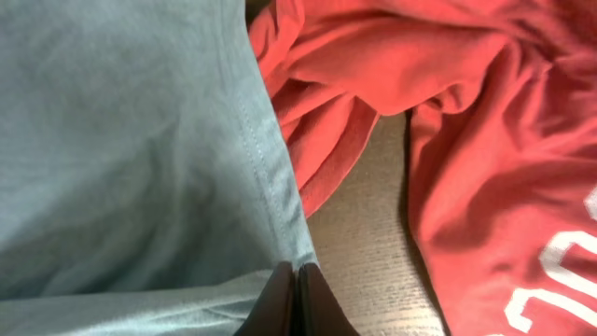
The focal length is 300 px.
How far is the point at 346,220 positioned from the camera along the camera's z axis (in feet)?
0.580

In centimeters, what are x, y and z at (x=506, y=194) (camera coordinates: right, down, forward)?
(11.0, 1.4, 15.6)

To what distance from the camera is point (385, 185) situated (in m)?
0.175

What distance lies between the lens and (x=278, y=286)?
0.245 feet

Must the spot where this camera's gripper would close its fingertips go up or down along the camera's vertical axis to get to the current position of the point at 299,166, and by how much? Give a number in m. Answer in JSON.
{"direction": "up", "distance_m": 0.035}

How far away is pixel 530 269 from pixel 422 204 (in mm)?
60

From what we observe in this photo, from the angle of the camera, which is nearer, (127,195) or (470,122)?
(470,122)

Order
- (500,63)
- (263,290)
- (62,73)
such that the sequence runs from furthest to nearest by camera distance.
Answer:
(62,73)
(500,63)
(263,290)

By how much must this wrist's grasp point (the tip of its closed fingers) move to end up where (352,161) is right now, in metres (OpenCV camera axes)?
(0.031, -0.038, 0.070)

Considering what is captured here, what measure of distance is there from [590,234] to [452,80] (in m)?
0.097

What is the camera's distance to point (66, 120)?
17.0cm

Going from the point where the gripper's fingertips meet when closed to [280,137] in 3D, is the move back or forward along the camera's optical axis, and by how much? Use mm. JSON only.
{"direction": "forward", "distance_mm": 57}

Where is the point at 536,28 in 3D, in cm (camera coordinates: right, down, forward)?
(10.5, -6.1, 13.1)

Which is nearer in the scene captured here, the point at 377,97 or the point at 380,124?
the point at 377,97

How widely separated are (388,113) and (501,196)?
0.251 ft

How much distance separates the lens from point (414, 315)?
182 mm

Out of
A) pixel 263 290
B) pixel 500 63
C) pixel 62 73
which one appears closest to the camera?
pixel 263 290

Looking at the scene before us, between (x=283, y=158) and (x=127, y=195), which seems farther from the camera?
(x=127, y=195)

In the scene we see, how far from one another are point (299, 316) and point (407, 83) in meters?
0.112

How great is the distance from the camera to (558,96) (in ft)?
0.461

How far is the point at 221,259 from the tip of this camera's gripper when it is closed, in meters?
0.086

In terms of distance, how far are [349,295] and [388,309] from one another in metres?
0.025

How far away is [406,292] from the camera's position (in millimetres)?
180

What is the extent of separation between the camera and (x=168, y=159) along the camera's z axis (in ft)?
0.561

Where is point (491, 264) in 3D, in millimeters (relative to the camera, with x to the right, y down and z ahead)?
(100, 50, 154)

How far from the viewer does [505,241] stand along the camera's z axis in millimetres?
153
